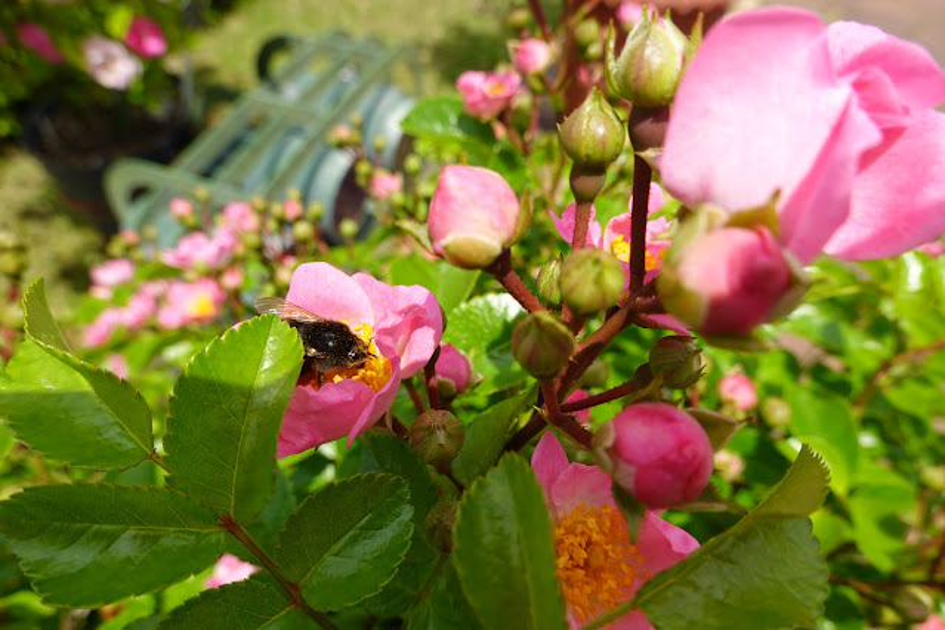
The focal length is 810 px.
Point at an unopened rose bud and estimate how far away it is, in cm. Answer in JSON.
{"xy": [728, 281], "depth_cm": 9.5}
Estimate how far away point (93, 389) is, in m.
0.119
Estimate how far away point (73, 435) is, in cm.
11.9
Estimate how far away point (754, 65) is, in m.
0.099
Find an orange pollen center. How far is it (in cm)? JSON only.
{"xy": [596, 561], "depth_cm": 13.9}
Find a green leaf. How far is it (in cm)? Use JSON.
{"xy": [232, 416], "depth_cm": 11.9}
